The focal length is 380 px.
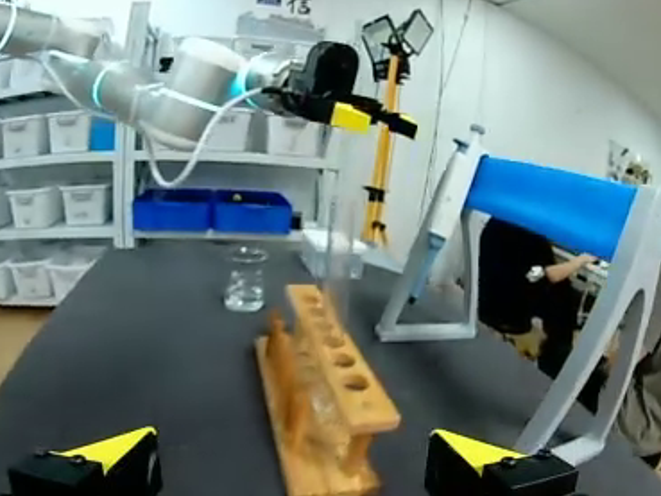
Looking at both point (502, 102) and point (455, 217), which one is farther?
point (502, 102)

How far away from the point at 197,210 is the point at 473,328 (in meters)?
1.608

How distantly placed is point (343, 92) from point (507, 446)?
1.522 feet

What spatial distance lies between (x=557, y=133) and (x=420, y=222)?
5.880 ft

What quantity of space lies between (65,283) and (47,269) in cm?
14.1

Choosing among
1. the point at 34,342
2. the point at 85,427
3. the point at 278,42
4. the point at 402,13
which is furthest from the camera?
the point at 402,13

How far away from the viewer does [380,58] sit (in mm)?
2107

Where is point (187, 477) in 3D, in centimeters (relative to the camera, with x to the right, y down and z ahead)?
(-10.9, 17.4, 23.6)

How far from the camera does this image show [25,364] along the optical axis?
0.316 metres

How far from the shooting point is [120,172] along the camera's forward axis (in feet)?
5.684

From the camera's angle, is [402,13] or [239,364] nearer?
[239,364]

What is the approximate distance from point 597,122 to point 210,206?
3.914m

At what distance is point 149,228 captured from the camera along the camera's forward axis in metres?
1.818

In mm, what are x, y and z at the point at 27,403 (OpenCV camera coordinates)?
(-298, 143, 260)

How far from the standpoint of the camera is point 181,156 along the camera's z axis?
5.944ft

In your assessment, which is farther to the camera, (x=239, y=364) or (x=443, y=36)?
(x=443, y=36)

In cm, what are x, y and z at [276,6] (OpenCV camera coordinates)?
(-31.4, -166.1, 217.6)

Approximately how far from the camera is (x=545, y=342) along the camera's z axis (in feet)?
5.989

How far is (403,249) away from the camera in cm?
289.6

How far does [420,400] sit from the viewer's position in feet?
1.257

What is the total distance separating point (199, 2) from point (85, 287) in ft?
7.587

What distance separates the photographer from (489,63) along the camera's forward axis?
269.5 cm

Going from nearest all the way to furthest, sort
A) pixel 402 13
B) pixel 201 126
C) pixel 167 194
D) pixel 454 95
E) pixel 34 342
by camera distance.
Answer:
pixel 34 342 < pixel 201 126 < pixel 167 194 < pixel 402 13 < pixel 454 95
